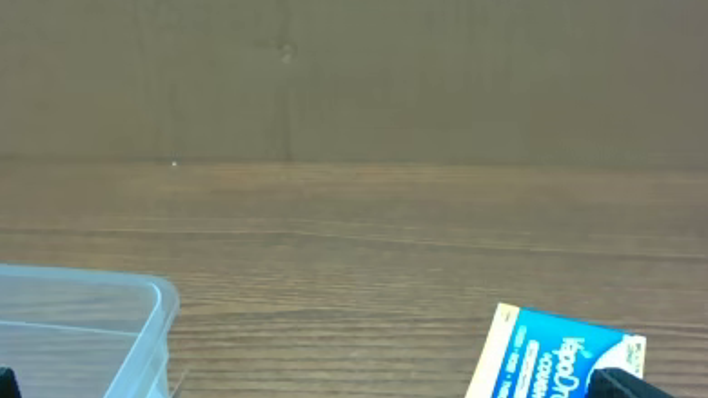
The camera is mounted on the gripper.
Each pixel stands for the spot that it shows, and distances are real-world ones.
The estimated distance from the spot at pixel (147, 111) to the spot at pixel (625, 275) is 47.8 cm.
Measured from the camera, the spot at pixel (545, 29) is 56.2 cm away.
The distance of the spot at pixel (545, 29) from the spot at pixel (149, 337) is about 46.5 cm.
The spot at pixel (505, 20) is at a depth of 55.9 cm.
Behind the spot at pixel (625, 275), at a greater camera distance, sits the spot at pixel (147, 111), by 16.5 cm.
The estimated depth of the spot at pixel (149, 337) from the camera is 24.4 cm.
